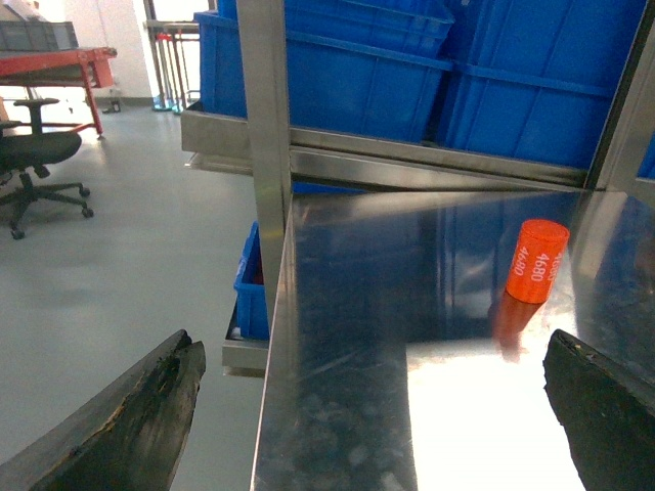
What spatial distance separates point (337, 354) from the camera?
0.39 m

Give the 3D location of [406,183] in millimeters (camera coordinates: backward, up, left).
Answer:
(-755, 130, -132)

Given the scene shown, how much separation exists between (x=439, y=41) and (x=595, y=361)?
2.608ft

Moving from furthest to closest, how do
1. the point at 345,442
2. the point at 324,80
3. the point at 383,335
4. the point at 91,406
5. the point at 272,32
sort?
the point at 324,80 → the point at 272,32 → the point at 383,335 → the point at 345,442 → the point at 91,406

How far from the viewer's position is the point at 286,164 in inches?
28.03

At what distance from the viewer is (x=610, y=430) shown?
8.0 centimetres

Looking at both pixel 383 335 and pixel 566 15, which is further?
pixel 566 15

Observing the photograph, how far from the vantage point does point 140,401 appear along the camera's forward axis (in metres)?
0.08

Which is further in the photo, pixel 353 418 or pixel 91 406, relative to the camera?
pixel 353 418

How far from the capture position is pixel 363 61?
29.93 inches

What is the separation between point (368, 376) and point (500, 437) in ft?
0.38

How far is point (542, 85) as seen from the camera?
735 mm

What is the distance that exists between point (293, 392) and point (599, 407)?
0.29m

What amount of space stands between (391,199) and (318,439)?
48.2 centimetres

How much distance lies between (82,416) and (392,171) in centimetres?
71.0

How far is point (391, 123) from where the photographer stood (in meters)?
0.82

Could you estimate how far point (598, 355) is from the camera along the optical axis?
88mm

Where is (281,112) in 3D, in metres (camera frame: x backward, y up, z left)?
(-0.664, 0.230, 0.084)

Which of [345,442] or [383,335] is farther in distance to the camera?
[383,335]

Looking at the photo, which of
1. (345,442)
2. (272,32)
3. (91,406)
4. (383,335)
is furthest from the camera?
(272,32)

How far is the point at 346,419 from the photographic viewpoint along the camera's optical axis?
0.33 metres

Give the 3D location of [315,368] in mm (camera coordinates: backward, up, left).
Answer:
(-374, -103, 17)

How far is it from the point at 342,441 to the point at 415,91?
2.227 feet
